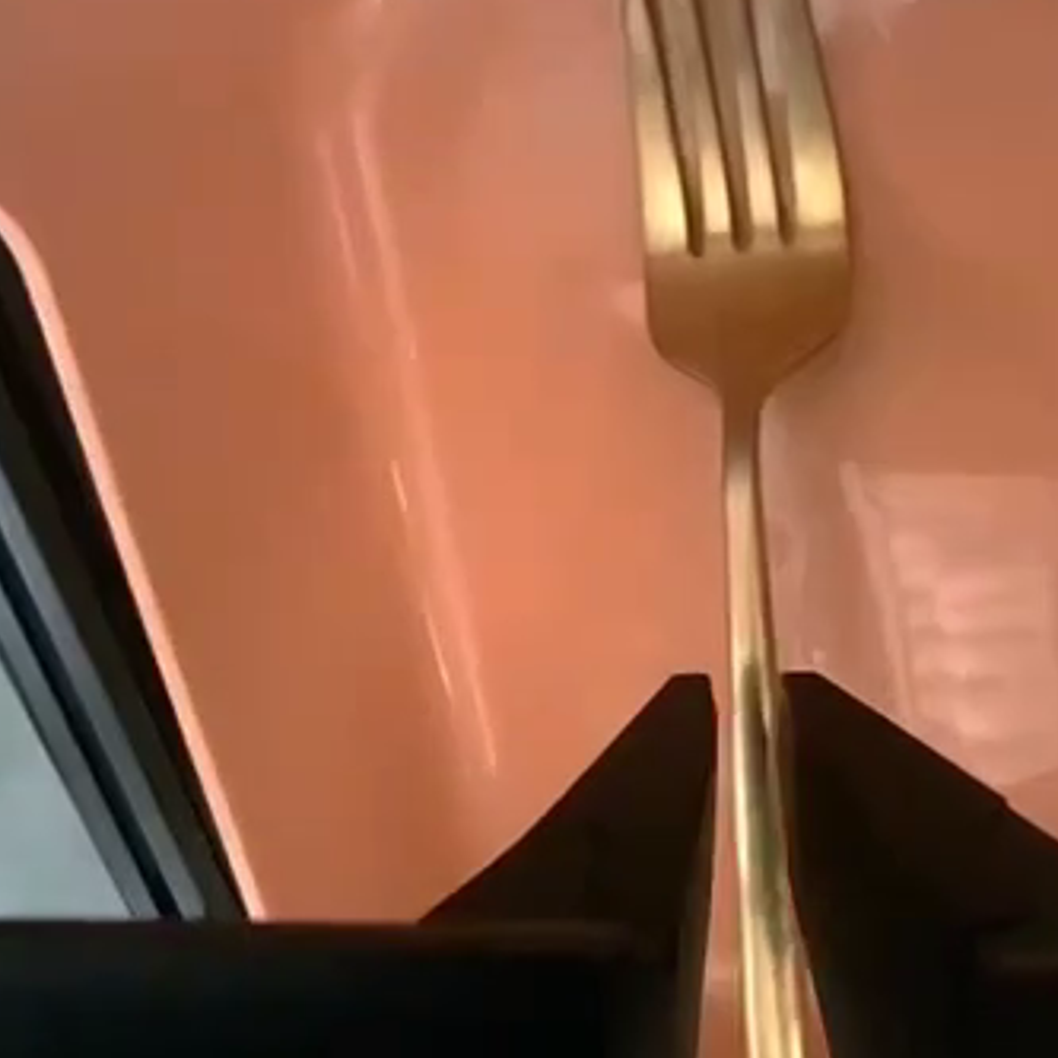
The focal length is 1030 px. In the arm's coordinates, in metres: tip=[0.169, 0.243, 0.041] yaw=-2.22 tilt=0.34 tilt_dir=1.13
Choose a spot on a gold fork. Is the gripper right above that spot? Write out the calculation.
Gold fork: at (738, 239)
Going straight down, the gripper lands at: (828, 527)
Gap right in the picture ≈ -0.012 m
Gap up in the picture ≈ 0.042 m
Picture right, in the arm's axes = (cos(yaw), sin(yaw)) = (cos(-2.22), sin(-2.22)) = (-0.605, -0.797)
Picture up, in the arm's axes = (-sin(yaw), cos(yaw)) = (0.797, -0.605)
Move = gap right × picture right + gap up × picture up = -0.012 × (-0.605, -0.797) + 0.042 × (0.797, -0.605) = (0.041, -0.016) m
Target = tip + move = (0.169, 0.243) + (0.041, -0.016) = (0.210, 0.227) m
Distance to move = √(0.041² + (-0.016)²) = 0.044 m
Lined up (within 0.02 m)? 0.044 ≥ 0.02, so no
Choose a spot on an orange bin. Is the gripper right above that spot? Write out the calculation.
Orange bin: at (414, 525)
Going straight down, the gripper lands at: (828, 527)
Gap right in the picture ≈ -0.067 m
Gap up in the picture ≈ -0.006 m
Picture right, in the arm's axes = (cos(yaw), sin(yaw)) = (cos(-2.22), sin(-2.22)) = (-0.605, -0.797)
Picture up, in the arm's axes = (-sin(yaw), cos(yaw)) = (0.797, -0.605)
Move = gap right × picture right + gap up × picture up = -0.067 × (-0.605, -0.797) + (-0.006) × (0.797, -0.605) = (0.036, 0.057) m
Target = tip + move = (0.169, 0.243) + (0.036, 0.057) = (0.205, 0.300) m
Distance to move = √(0.036² + 0.057²) = 0.067 m
Lined up (within 0.02 m)? 0.067 ≥ 0.02, so no
